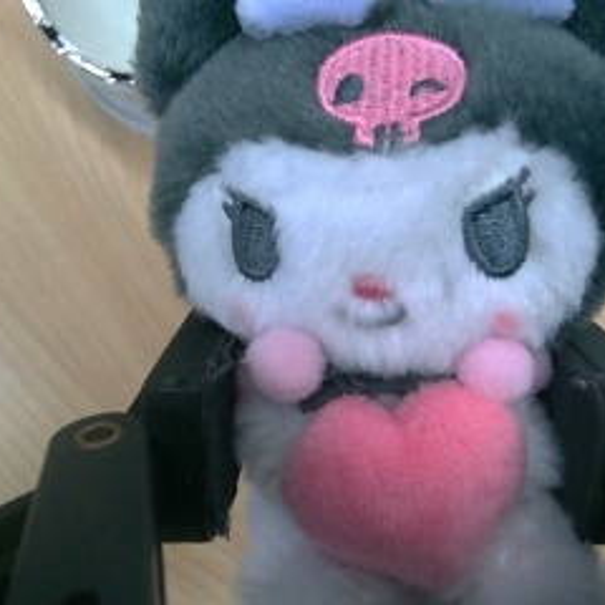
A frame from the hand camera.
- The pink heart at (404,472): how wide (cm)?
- roughly 2.6 centimetres
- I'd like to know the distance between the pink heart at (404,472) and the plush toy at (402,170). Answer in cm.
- roughly 3.8 centimetres
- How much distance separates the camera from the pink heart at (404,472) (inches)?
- roughly 2.7 inches
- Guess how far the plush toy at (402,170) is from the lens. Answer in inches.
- roughly 2.7 inches
